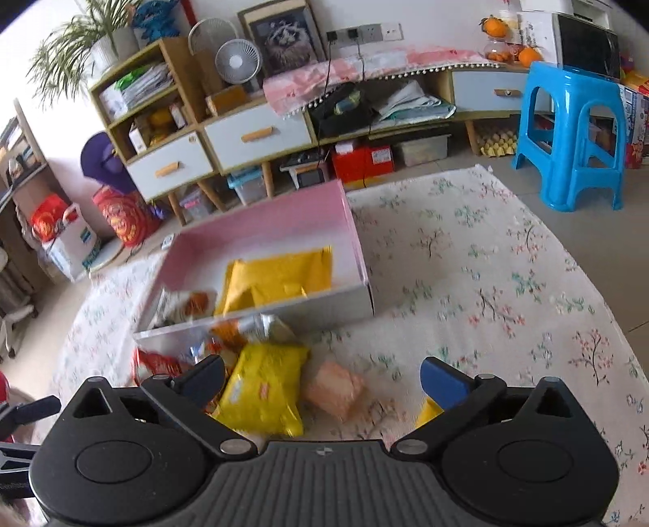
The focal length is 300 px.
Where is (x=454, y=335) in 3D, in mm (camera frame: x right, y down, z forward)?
(110, 42, 240)

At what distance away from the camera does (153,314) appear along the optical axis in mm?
305

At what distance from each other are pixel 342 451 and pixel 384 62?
1145 mm

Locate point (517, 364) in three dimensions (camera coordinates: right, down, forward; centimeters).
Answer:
(15.5, 6.3, 20.3)

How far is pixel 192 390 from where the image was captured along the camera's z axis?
9.5 centimetres

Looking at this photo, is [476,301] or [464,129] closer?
[476,301]

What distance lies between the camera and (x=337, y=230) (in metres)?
0.38

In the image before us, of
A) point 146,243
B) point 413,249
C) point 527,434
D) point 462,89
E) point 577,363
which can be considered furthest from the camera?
point 146,243

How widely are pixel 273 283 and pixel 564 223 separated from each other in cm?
92.6

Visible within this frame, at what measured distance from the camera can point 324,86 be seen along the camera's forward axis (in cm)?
86.7

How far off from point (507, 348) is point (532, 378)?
0.04m

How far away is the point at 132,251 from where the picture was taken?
4.239ft

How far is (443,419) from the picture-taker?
66mm

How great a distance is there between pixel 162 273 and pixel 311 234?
0.671 ft

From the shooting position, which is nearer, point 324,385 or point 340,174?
point 324,385

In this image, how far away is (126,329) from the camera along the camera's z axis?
37.0 centimetres

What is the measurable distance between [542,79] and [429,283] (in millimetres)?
942

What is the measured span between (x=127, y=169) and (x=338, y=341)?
1.24 m

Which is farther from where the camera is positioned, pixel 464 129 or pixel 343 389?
pixel 464 129

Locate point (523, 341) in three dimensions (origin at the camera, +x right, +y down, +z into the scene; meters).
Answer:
(0.169, 0.047, 0.214)

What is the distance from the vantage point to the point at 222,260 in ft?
1.32

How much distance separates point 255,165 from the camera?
1.14 meters

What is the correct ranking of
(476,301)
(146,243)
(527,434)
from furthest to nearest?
(146,243) > (476,301) > (527,434)
